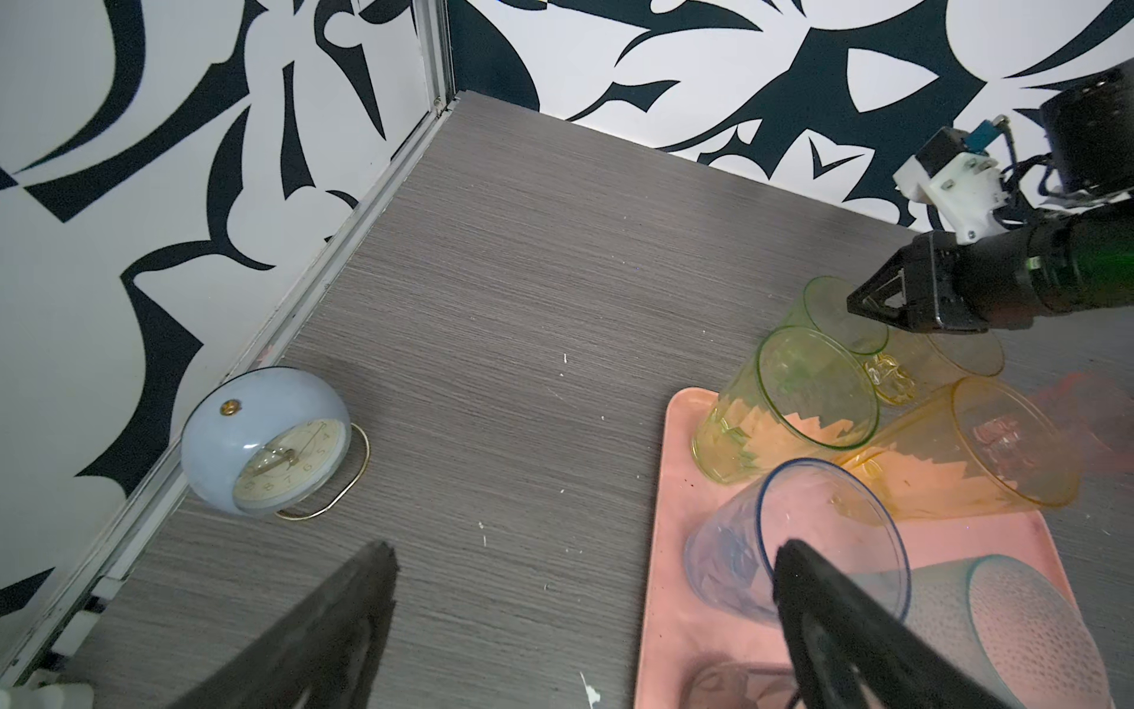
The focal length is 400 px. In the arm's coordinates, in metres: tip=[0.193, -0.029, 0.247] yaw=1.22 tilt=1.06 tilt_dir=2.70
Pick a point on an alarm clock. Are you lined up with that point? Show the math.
Alarm clock: pixel (266, 439)
Going straight down, the gripper lands at: (522, 608)
Error right in the image ≈ -0.164 m
Error up in the image ≈ 0.078 m
Image right, in the arm's axes = (cos(yaw), sin(yaw)) = (cos(1.22), sin(1.22)) = (0.344, 0.939)
Image up, in the arm's axes = (-sin(yaw), cos(yaw)) = (-0.939, 0.344)
Move = error right × image right + error up × image up = -0.164 × (0.344, 0.939) + 0.078 × (-0.939, 0.344) = (-0.130, -0.127) m
New position = tip + move = (0.193, -0.029) + (-0.130, -0.127) = (0.063, -0.156) m
Length of the move = √((-0.130)² + (-0.127)²) = 0.182 m
Lined up (within 0.02 m)? 0.182 ≥ 0.02, so no
